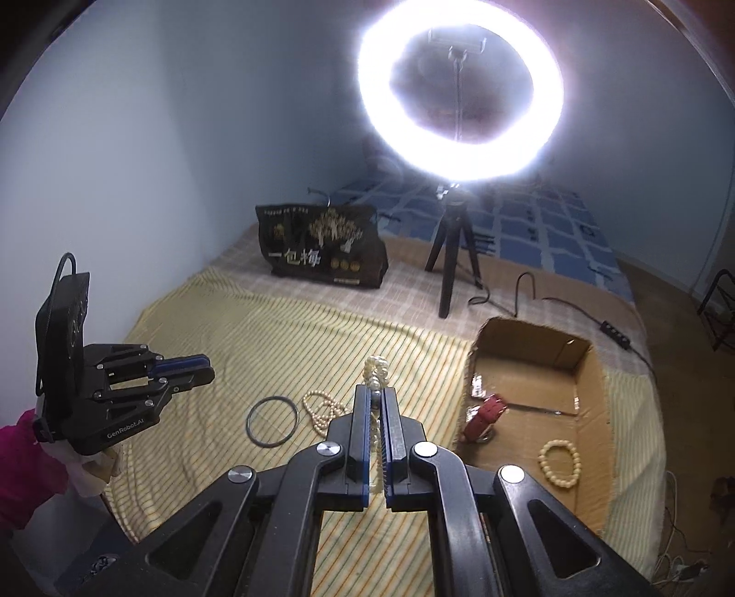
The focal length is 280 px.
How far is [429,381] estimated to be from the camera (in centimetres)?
34.8

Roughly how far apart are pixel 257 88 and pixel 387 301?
2.169ft

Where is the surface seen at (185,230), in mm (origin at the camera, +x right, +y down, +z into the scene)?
(-415, -200, 521)

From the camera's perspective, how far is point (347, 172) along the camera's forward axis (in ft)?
3.36

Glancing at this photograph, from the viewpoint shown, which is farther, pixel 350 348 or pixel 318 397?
pixel 350 348

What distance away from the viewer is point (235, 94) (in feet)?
1.54

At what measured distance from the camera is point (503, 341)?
1.139ft

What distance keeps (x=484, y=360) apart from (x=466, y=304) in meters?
0.13

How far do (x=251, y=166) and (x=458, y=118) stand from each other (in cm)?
56.5

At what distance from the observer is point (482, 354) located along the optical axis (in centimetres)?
36.2

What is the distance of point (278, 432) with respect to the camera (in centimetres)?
30.5

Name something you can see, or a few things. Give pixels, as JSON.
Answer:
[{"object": "small cream bead bracelet", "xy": [559, 463]}, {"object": "dark thin hoop", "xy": [272, 421]}]

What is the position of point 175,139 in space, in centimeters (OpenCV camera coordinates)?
(-40.9, -37.9, 40.1)

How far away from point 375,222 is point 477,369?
0.862 ft

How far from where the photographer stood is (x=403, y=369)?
0.36 metres

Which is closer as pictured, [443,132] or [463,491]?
[463,491]

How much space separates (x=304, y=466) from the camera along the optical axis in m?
0.07

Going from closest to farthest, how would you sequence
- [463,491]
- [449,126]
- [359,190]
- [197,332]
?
[463,491], [449,126], [197,332], [359,190]
